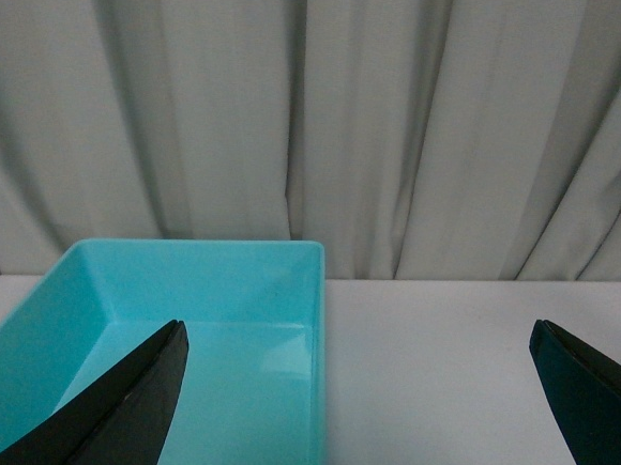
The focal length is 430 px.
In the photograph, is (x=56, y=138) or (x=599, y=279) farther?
(x=599, y=279)

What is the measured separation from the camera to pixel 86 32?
36.7cm

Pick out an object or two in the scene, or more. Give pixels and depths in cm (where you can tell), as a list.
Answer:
- teal bin (317,323)
- grey curtain (347,120): 40.9 cm

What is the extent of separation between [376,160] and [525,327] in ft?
0.807

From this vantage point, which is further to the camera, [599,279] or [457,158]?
[599,279]

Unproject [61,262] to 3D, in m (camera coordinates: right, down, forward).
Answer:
(-0.230, 0.028, 0.393)

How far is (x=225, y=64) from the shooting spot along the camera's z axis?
0.374 meters

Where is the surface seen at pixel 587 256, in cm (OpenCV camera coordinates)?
(33.4, 2.8, 50.8)

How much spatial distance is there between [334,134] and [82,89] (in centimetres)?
23.7

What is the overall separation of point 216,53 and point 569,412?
367mm

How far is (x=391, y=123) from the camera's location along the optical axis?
0.414 meters

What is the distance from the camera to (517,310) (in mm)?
487

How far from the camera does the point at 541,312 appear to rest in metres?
0.484

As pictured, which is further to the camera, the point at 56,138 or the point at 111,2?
the point at 56,138

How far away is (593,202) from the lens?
17.99 inches

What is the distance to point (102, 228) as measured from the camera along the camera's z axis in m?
0.483

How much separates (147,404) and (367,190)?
1.310 ft

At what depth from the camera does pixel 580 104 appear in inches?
16.20
